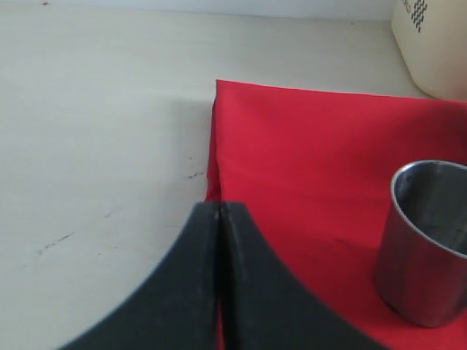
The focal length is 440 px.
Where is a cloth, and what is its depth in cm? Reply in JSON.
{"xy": [310, 158], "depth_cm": 38.9}
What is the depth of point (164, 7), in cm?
65.3
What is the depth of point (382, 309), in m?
0.278
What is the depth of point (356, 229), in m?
0.332
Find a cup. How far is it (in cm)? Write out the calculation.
Position in the image: (431, 277)
Edges: (429, 327), (459, 164)
Apparent span = √((459 - 429)² + (327 - 164)²) = 166 px
Physical span ≈ 10.0 cm
Distance from the camera = focal length · physical span / apparent span = 440 · 10.0 / 166 = 26.5 cm
